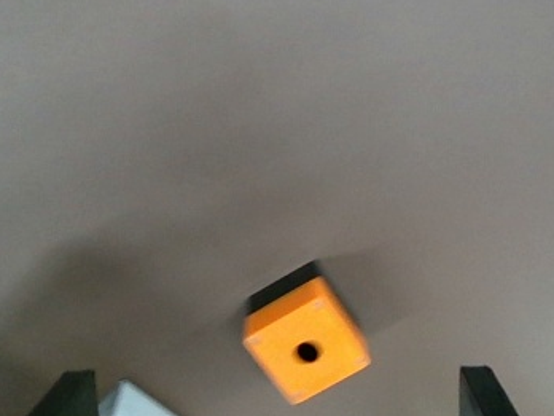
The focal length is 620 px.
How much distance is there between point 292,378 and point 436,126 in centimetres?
23.8

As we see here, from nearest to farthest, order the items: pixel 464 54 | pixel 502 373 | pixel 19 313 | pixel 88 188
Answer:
pixel 464 54
pixel 88 188
pixel 19 313
pixel 502 373

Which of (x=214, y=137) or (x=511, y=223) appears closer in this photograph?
(x=214, y=137)

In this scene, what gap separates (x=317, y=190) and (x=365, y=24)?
142mm

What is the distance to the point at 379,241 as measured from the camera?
538 millimetres

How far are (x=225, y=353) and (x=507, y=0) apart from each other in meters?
0.389

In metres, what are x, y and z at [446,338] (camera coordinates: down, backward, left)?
(0.122, -0.580, -0.160)

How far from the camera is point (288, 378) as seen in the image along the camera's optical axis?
51.7 centimetres

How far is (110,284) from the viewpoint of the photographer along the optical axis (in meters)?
0.551

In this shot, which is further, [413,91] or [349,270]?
[349,270]

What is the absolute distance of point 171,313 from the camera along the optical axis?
1.849ft

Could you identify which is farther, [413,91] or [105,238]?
[105,238]

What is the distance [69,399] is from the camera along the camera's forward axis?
142mm

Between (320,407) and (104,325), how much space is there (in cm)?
21.8

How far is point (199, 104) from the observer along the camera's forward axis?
1.603ft

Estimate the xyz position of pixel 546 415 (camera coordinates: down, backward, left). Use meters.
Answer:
(0.208, -0.620, -0.272)

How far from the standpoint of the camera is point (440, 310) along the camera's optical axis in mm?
567

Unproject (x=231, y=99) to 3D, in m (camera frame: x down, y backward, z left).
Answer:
(-0.086, -0.487, 0.036)

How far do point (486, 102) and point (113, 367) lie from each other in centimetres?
40.4

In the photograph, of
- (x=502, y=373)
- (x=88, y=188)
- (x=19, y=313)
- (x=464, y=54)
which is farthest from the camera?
(x=502, y=373)

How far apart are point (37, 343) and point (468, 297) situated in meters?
0.390

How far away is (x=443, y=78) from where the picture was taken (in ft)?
1.577

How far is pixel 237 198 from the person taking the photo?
1.710ft
